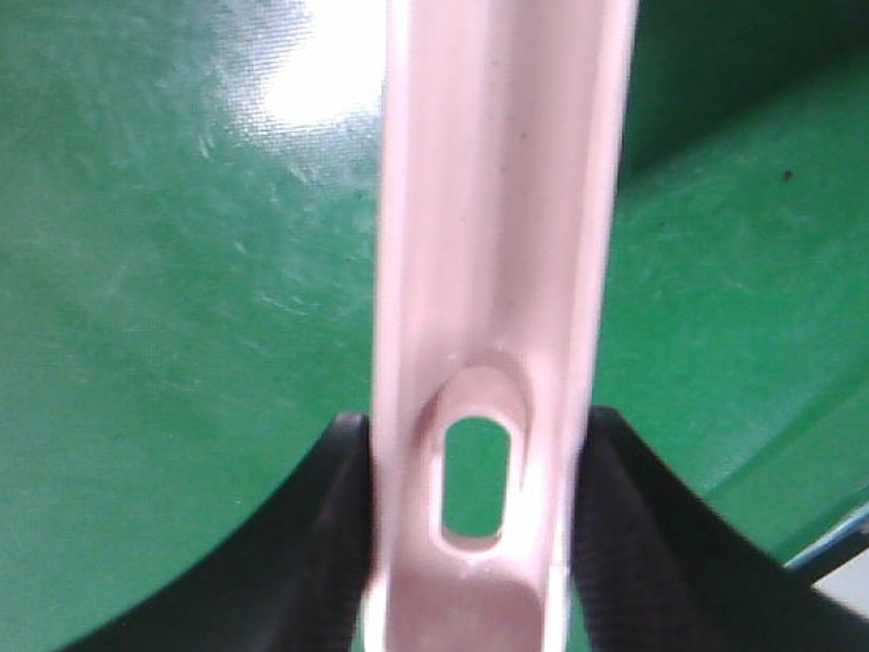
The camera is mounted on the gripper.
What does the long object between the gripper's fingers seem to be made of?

It seems to be made of smooth, slightly shiny plastic.

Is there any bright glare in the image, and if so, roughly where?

Yes, near the top, left of centre

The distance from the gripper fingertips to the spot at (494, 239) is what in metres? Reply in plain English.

0.035m from the fingertips.

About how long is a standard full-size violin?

About 60 cm

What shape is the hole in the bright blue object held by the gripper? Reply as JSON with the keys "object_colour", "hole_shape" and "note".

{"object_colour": "pale pink", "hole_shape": "elongated oval", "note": "The held object is pale pink, not bright blue."}

